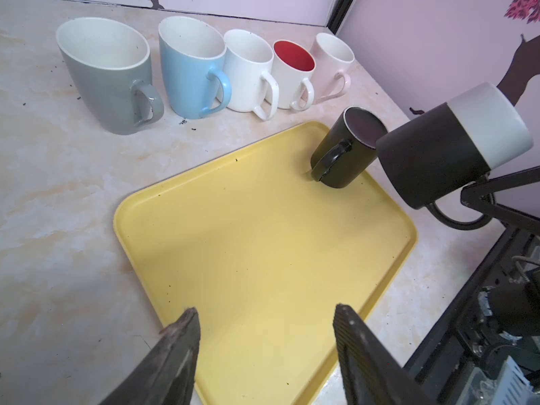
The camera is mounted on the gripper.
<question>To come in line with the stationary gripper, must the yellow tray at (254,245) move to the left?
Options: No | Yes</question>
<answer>No</answer>
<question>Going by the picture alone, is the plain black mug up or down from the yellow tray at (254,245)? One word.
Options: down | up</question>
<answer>up</answer>
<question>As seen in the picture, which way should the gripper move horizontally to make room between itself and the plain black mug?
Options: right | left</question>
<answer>left</answer>
